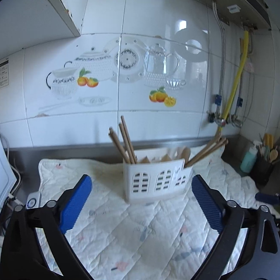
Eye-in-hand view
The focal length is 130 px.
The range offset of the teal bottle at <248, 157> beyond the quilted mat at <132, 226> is 19 centimeters.
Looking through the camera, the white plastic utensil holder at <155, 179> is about 32 centimeters away.
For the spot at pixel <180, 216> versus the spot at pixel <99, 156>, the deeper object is the spot at pixel <99, 156>.
